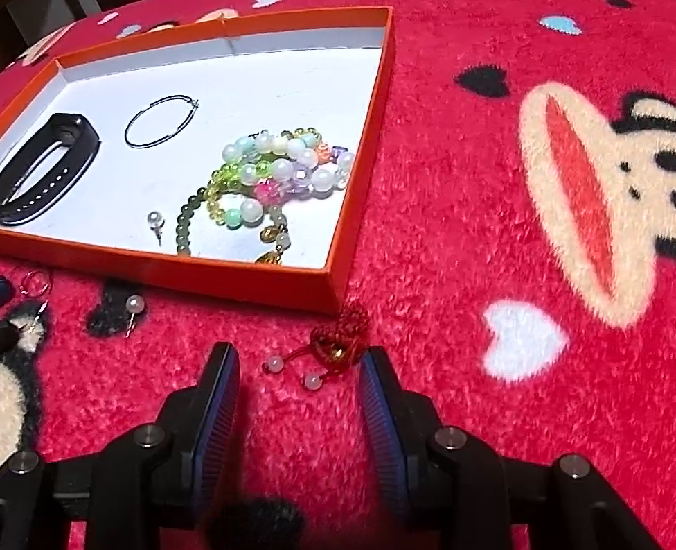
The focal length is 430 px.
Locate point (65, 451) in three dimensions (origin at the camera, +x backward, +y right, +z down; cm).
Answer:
(-13.3, -10.5, 7.2)

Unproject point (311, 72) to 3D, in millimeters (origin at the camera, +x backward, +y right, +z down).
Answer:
(-239, -15, -123)

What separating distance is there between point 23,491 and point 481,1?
37.9 cm

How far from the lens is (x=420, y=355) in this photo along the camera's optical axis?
0.14 meters

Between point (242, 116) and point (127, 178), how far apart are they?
75mm

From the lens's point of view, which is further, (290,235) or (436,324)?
(290,235)

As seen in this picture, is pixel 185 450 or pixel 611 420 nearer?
pixel 185 450

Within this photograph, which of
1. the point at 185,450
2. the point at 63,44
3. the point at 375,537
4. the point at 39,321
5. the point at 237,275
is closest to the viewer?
the point at 185,450

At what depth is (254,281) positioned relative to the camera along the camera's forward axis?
0.14 meters

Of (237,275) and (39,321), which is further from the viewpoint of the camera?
(39,321)

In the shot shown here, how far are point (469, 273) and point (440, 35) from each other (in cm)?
18.7

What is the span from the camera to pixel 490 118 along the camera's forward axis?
7.93 inches

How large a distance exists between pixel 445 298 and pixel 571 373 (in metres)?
0.06

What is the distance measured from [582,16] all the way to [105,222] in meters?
0.36

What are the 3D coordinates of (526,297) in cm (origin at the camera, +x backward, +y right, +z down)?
(-14.8, 7.0, 0.9)

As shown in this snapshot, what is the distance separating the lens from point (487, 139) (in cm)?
19.4

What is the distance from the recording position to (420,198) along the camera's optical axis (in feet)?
0.59

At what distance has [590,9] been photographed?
25.5 centimetres

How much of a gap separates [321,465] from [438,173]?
132 mm

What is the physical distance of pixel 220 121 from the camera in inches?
8.86

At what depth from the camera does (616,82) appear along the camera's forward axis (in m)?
0.20

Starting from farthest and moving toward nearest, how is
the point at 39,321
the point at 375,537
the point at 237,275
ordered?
the point at 39,321 → the point at 237,275 → the point at 375,537

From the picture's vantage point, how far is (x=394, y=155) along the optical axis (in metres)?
0.20
